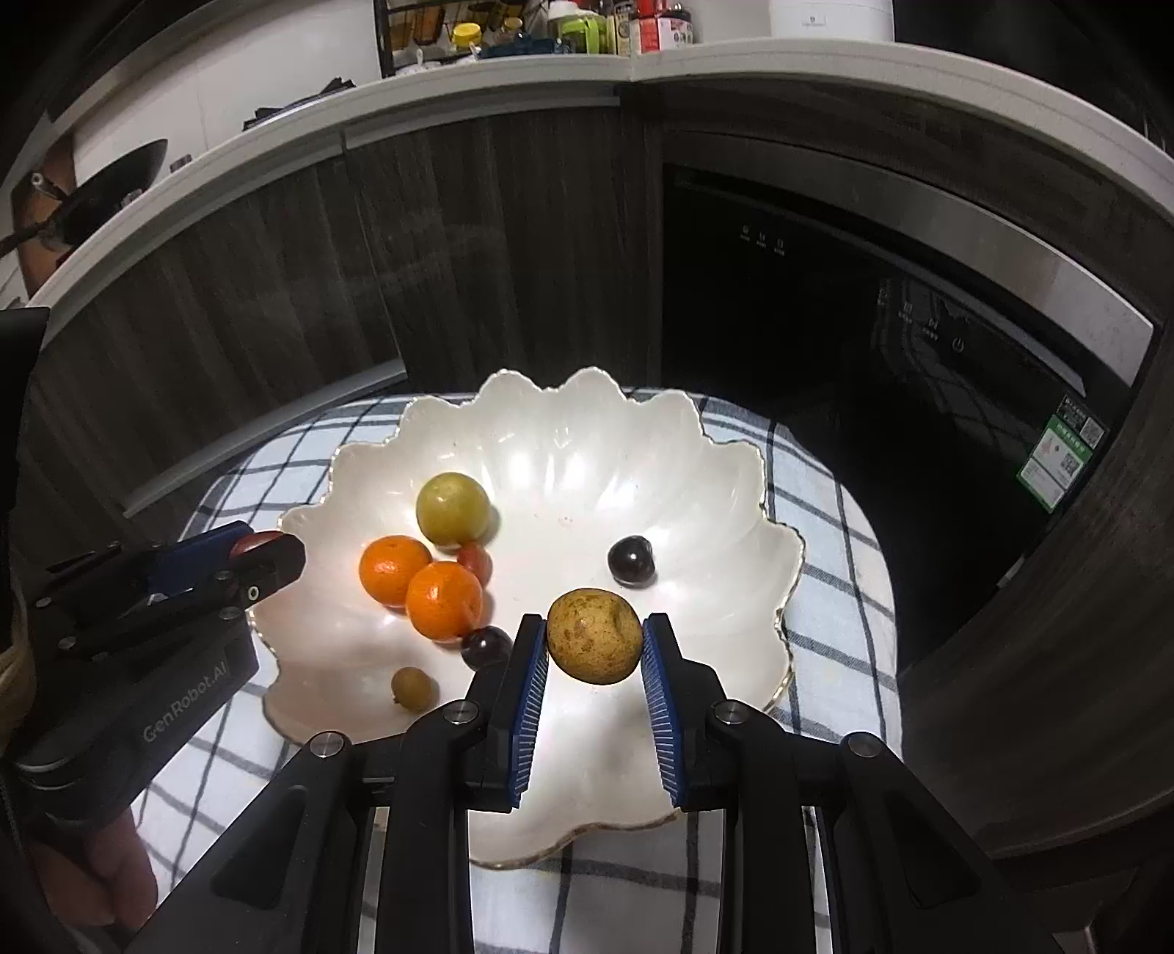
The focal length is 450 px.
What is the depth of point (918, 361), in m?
0.30
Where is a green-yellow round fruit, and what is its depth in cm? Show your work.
Pixel: (593, 627)
Edges: (547, 636), (642, 636)
Apparent size = 642 - 547 = 95 px
Physical size ≈ 2.4 cm
Depth = focal length × physical size / apparent size = 450 × 2.4 / 95 = 11.4 cm
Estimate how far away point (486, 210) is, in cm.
48.2
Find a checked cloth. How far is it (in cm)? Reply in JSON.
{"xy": [642, 892], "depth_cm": 15.0}
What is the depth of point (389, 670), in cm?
22.7
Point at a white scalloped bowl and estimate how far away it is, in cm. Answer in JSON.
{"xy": [577, 465], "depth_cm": 30.2}
